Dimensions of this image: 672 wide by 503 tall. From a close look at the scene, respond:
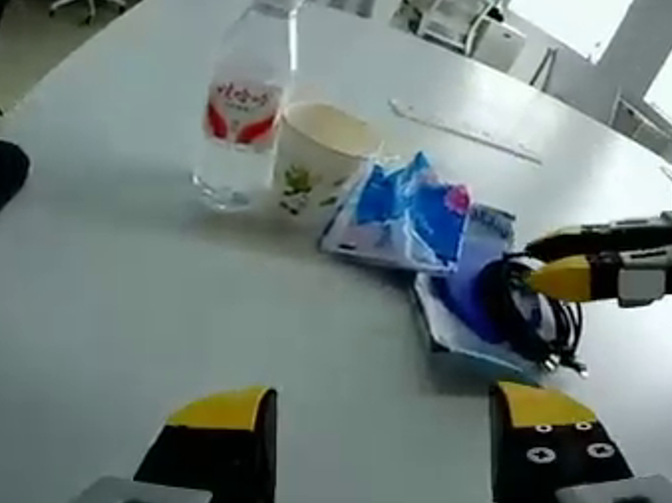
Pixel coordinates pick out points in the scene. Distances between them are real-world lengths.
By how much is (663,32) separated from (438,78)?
276.4cm

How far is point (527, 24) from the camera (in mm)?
3411

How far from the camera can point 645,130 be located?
199.3 cm

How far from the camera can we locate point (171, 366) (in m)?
0.208

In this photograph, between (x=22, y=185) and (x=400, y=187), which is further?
(x=400, y=187)

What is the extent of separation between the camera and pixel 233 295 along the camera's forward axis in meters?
0.257

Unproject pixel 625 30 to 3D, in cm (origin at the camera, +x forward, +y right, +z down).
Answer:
(239.0, 225.9, -171.1)

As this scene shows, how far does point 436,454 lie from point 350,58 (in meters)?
0.644

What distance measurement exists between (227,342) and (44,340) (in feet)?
0.353

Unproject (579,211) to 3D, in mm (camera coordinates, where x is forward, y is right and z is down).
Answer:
(550, 362, -53)

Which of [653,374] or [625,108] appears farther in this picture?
[625,108]

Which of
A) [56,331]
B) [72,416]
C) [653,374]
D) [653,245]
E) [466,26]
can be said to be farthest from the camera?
[466,26]

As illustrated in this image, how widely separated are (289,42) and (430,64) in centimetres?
71.1

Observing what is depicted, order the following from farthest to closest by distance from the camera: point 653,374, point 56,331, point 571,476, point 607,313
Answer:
point 607,313 > point 653,374 > point 56,331 > point 571,476

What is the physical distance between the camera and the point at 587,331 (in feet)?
1.142

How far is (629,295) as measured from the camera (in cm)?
21.8

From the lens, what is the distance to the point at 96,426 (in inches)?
6.63

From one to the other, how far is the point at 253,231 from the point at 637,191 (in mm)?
914

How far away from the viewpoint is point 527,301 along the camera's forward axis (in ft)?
1.130

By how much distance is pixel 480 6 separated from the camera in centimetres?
285.6

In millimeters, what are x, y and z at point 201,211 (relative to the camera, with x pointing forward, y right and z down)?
(297, -99, -27)

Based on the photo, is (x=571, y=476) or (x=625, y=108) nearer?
(x=571, y=476)

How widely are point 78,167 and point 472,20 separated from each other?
347.9 centimetres
